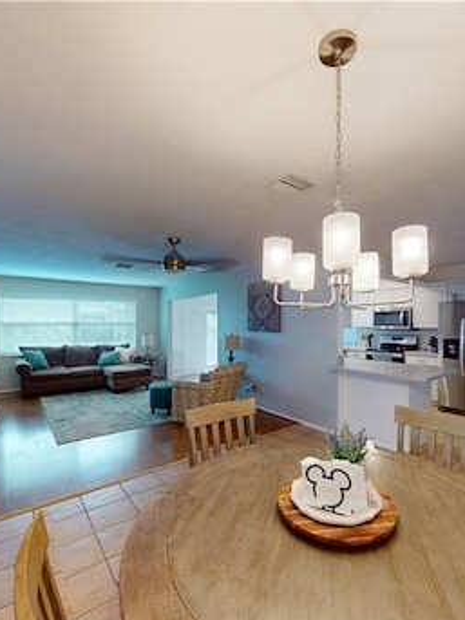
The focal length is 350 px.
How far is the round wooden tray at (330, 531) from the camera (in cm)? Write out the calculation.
Edges: (278, 513), (398, 520)
True size ≈ 36.7 cm
Size in the image = √((398 - 278)² + (520 - 513)²) = 120 px
Depth = focal length · true size / size in the image = 350 · 36.7 / 120 = 107.0 cm
